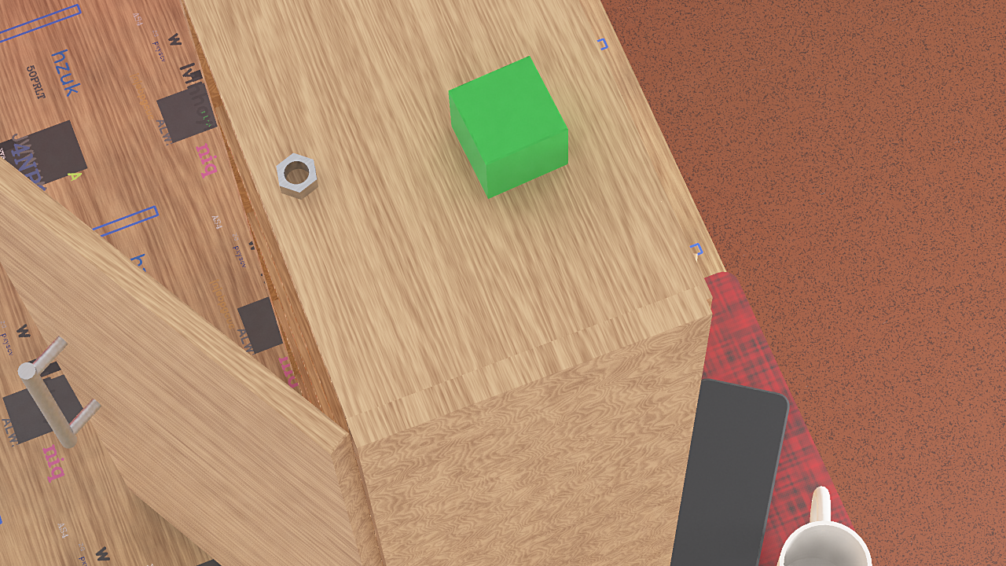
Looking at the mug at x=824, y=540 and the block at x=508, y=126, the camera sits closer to the block.
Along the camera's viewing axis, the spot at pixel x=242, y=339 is 2.00 meters out.
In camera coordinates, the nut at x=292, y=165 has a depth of 1.31 meters.
